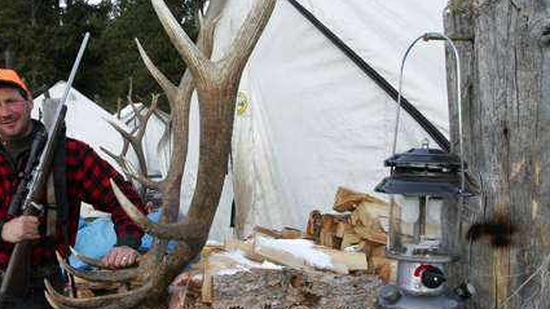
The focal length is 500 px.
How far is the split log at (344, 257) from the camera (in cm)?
268.6
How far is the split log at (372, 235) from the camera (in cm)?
308.4
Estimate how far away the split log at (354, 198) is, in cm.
350.4
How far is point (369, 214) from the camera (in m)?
3.248
